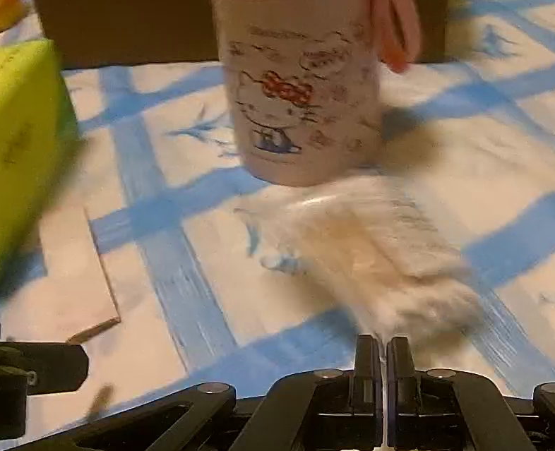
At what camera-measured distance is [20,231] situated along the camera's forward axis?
0.910 feet

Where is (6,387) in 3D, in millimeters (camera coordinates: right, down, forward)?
(-78, 44, 130)

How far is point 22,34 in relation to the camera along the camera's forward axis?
1.758 feet

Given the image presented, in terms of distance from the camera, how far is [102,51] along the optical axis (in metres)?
0.415

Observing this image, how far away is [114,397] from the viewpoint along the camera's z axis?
0.209m

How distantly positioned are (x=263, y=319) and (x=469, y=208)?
116mm

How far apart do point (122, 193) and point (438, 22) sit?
23.6cm

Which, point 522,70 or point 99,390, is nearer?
point 99,390

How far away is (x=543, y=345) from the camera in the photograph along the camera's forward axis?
0.192 metres

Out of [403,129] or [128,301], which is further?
[403,129]

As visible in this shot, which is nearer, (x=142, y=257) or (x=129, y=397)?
(x=129, y=397)

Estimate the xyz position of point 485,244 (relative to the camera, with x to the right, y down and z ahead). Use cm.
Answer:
(9.7, 0.9, 23.5)

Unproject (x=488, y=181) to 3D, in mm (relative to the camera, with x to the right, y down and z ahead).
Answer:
(111, -23, 264)

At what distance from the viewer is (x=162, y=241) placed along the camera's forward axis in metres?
0.269

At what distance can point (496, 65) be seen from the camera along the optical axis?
34.8 centimetres

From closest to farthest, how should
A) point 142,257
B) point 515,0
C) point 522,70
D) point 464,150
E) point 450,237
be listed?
point 450,237 → point 142,257 → point 464,150 → point 522,70 → point 515,0

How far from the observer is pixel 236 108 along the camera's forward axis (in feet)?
0.892

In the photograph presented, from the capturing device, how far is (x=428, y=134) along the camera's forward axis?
0.300 meters

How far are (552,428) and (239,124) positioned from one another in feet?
0.756

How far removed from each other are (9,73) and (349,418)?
0.879 ft

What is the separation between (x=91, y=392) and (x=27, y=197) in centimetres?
12.9

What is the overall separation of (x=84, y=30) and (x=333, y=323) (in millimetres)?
332

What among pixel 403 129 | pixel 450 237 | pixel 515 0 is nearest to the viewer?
pixel 450 237
